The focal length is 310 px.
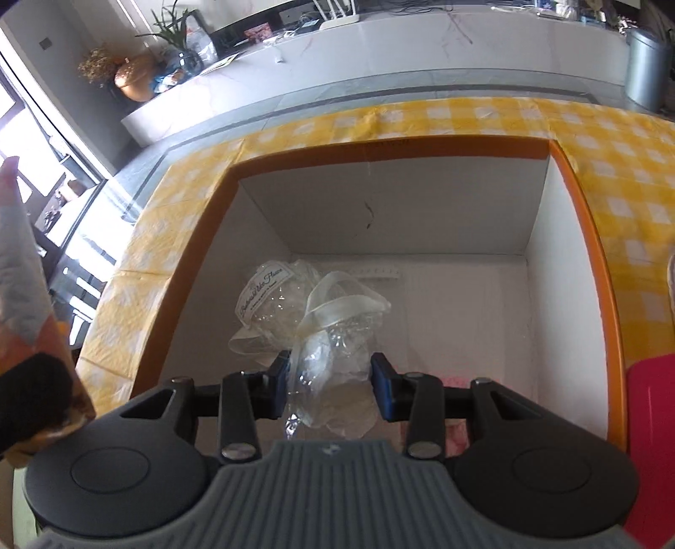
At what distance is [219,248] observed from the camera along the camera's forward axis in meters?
0.191

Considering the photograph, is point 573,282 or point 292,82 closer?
point 573,282

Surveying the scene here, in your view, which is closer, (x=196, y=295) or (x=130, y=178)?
(x=196, y=295)

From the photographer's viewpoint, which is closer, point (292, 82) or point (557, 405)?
point (557, 405)

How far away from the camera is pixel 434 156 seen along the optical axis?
0.525 ft

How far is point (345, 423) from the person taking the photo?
0.119 m

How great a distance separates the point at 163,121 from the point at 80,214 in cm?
95.2

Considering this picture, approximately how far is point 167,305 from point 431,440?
0.145 metres

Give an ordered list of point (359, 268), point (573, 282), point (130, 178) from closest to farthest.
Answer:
point (573, 282) → point (359, 268) → point (130, 178)

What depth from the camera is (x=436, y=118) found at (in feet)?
1.115

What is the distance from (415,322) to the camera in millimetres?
219

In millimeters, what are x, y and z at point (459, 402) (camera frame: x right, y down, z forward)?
(35, 32, 78)

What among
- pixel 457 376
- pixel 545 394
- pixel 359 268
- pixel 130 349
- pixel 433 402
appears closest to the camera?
pixel 433 402

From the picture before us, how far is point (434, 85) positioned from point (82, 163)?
7.994 ft

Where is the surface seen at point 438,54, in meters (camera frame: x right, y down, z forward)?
(0.486, -1.067, 1.120)

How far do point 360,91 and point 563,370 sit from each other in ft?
4.748

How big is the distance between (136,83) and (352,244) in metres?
2.111

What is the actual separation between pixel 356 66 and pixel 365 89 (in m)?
0.179

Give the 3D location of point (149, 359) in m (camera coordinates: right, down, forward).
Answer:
(-0.093, 0.037, 0.137)

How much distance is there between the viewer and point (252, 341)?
13.8 cm

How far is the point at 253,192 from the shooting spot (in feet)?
0.701

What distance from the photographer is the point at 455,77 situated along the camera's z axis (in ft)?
3.666

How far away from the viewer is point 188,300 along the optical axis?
0.544 feet
